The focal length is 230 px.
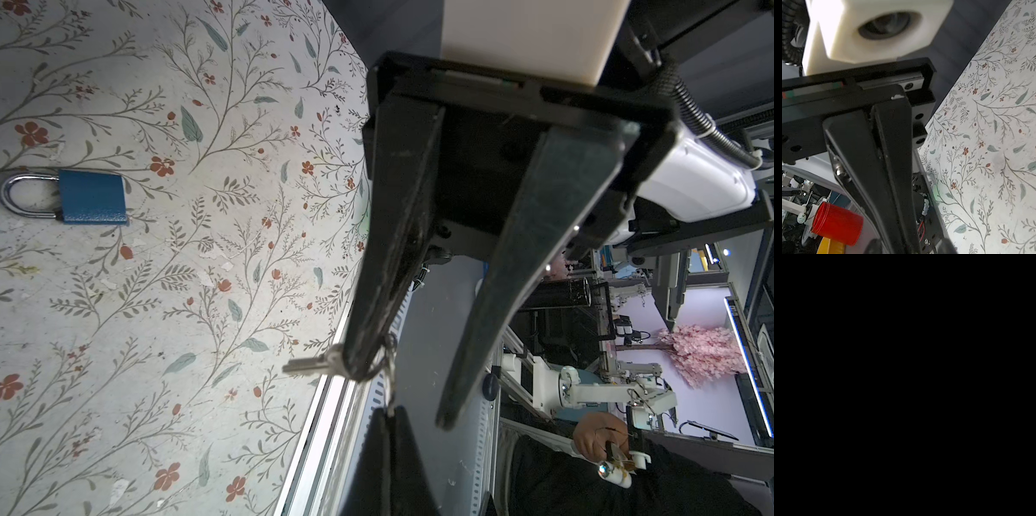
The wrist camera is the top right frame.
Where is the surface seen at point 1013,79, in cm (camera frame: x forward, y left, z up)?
(48.9, -22.6, 9.7)

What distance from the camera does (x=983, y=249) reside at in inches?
14.66

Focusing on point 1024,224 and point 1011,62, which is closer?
point 1024,224

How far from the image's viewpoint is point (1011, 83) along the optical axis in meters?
0.488

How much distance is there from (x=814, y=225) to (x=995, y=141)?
2.209 feet

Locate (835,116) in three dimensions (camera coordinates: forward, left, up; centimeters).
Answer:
(11.0, 3.5, 0.5)

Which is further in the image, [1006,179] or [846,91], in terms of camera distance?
[1006,179]

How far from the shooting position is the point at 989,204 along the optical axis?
1.316 feet

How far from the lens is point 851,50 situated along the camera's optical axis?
0.070 m

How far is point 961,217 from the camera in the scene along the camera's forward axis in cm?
44.4

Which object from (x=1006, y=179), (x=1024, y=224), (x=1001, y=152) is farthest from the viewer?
(x=1001, y=152)

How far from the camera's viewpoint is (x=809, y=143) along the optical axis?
12.6cm

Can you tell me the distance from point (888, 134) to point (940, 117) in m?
0.586

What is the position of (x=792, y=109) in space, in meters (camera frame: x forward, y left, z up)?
(0.108, 0.055, 0.008)

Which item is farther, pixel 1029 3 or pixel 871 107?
pixel 1029 3

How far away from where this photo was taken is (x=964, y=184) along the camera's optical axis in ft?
1.556

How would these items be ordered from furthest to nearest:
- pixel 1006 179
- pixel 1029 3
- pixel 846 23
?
pixel 1029 3 → pixel 1006 179 → pixel 846 23

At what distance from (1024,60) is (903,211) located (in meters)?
0.483

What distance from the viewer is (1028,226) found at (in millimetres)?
326

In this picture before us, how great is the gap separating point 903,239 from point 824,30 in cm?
8.8

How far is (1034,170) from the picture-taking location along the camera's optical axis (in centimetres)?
35.6

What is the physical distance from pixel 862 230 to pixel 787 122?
2.576 feet

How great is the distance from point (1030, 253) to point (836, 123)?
1.062ft
